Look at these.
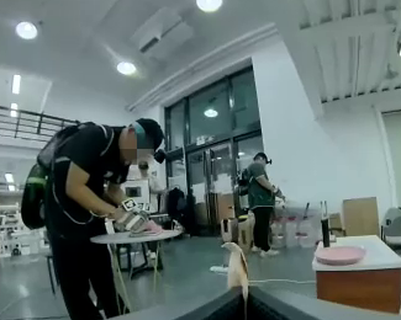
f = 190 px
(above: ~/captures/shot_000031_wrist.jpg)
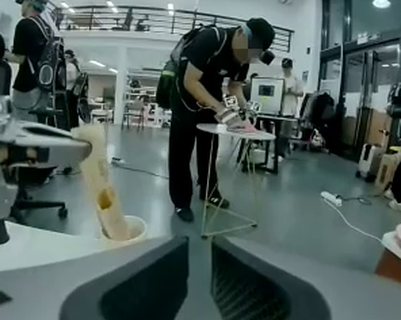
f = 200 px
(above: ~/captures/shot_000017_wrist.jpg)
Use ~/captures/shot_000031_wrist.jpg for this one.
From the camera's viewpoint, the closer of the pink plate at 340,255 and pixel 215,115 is the pink plate at 340,255.
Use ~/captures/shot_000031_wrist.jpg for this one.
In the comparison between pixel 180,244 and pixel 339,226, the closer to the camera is pixel 339,226.
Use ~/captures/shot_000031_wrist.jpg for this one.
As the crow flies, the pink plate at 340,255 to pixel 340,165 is 3.01 m.
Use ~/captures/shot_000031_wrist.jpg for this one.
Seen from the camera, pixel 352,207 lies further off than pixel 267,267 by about 0.63 m.
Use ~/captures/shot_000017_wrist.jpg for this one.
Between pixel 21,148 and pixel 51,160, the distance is 0.04 m.
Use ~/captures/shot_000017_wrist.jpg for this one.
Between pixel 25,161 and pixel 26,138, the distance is 0.03 m.
